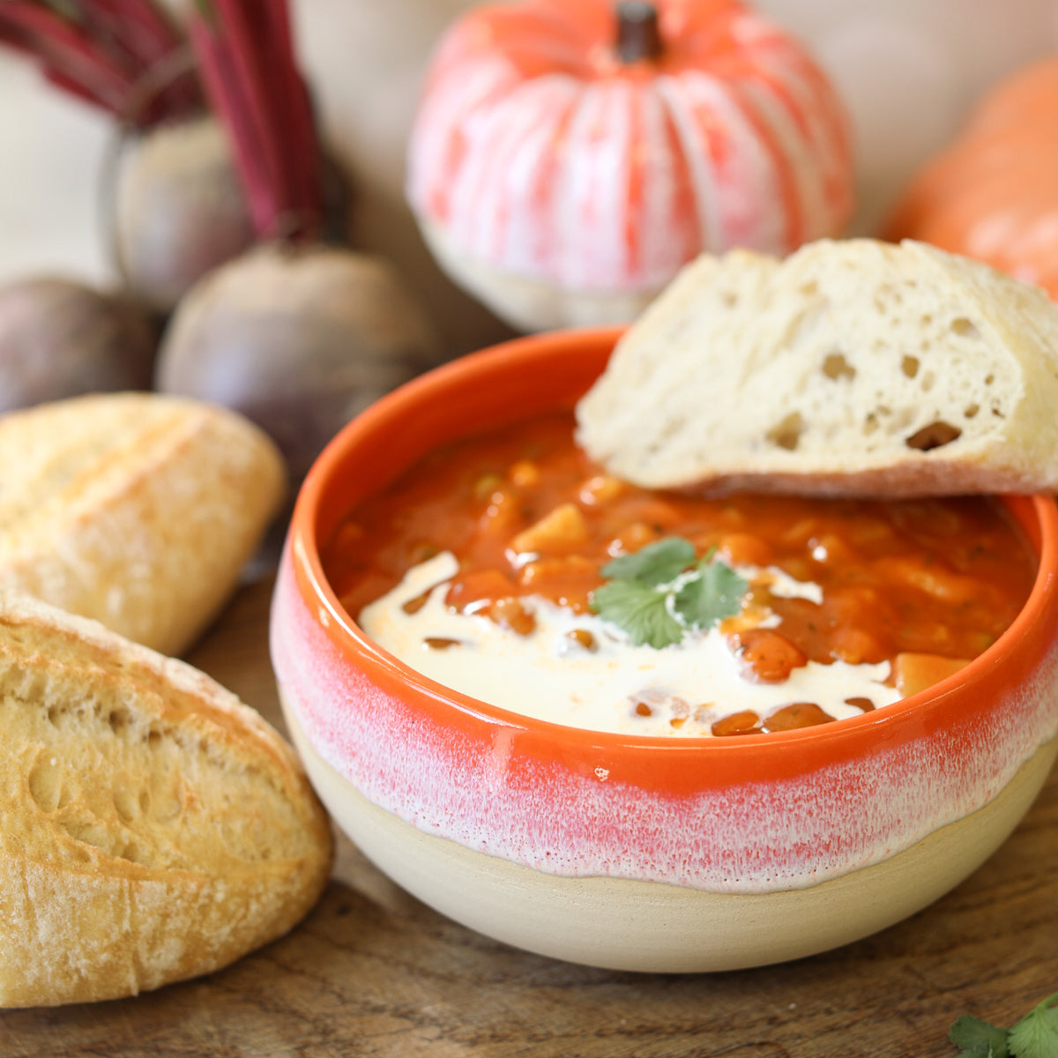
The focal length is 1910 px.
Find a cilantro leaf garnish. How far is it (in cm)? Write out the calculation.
Position in the image: (666, 592)
Opposite edges: (591, 599), (747, 585)
Size in pixels = √((747 - 591)² + (599 - 585)²) = 157 px
Physical size ≈ 2.8 cm
Distance = focal length × physical size / size in pixels = 1910 × 2.8 / 157 = 34.1 cm
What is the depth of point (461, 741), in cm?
30.8
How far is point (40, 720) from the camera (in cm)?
32.8
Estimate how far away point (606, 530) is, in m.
0.37
